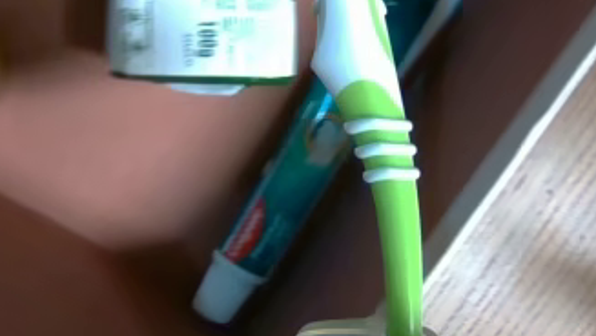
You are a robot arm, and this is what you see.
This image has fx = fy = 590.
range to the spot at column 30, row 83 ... 21 cm
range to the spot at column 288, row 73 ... 19 cm
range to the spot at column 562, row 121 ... 23 cm
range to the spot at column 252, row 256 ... 21 cm
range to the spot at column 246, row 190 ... 22 cm
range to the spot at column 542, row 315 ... 26 cm
